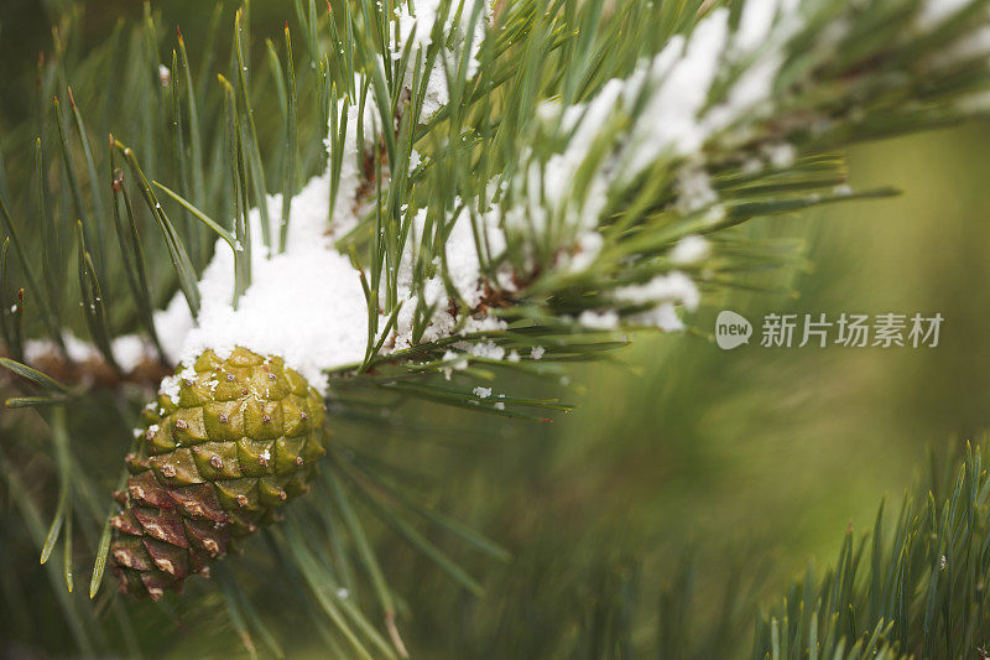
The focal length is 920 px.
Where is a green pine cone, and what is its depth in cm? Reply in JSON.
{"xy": [214, 467], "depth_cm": 15.2}
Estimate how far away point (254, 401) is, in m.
0.154
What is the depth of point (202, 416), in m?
0.153
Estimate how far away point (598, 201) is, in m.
0.128
